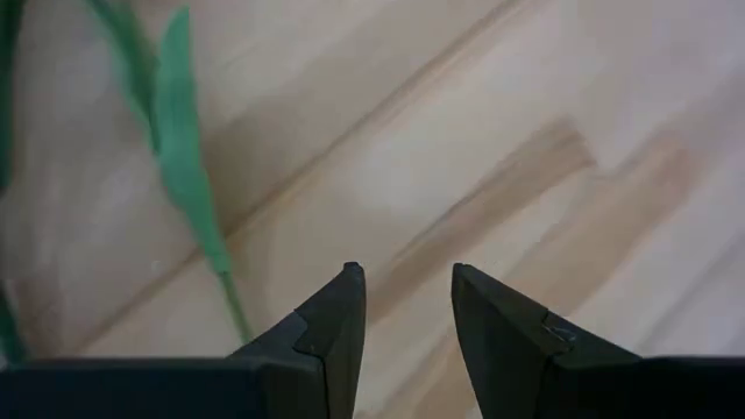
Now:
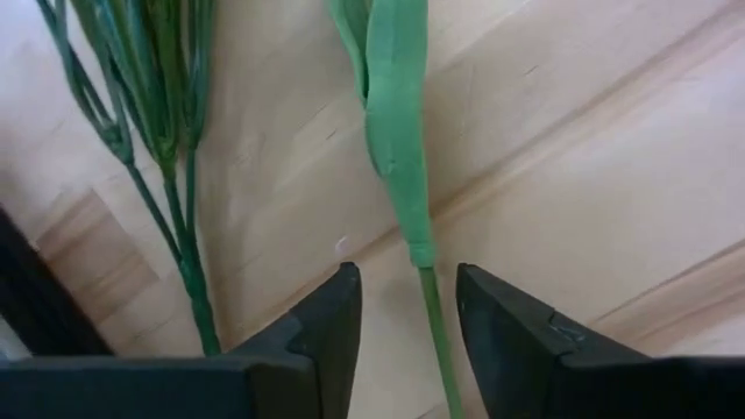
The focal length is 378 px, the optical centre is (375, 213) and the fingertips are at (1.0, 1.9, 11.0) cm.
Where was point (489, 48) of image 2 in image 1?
[259, 109]
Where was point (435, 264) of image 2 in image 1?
[231, 269]
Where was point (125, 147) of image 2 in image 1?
out of view
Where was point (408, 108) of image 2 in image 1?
[191, 159]
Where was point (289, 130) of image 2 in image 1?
[95, 179]
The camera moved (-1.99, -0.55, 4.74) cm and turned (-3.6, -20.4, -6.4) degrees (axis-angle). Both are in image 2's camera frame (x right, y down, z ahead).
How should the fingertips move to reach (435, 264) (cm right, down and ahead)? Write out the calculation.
Same point in image 1: (231, 269)
Lens distortion: small
With the camera's turn undone = (231, 269) rotated by (3.6, 20.4, 6.4) degrees = (369, 234)
Shift in x = 369 − 435 = -66 px
Pixels from centre = 369 − 375 = -6 px
Depth = (focal length × move right − pixels from centre × move ahead) ÷ shift = (378 × (-1.99) − (-6) × 4.74) ÷ (-66) = (-752.22 − (-28.44)) ÷ (-66) = -723.78 ÷ (-66) = 11.0 cm
Right of the camera = (x − centre x) × depth ÷ focal length = (435 − 375) × 11.0 ÷ 378 = 1.7 cm
Down from the camera = (y − centre y) × depth ÷ focal length = (264 − 213) × 11.0 ÷ 378 = 1.5 cm
From the fingertips = (right, down, depth) − fingertips = (1.7, 1.5, 11.0) − (1.0, 1.9, 11.0) = (0.7, -0.4, 0.0) cm
Would the fingertips close on that exact spot? yes
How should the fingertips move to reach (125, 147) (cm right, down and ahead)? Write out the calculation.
Same point in image 1: out of view, so can't triangulate
Estimated depth ≈ 11.1 cm
Right of the camera ≈ -7.5 cm
Down from the camera ≈ -2.0 cm
From the fingertips = (right, down, depth) − fingertips = (-7.5, -2.0, 11.1) − (1.0, 1.9, 11.0) = (-8.5, -3.9, 0.1) cm
Would the fingertips close on that exact spot? no
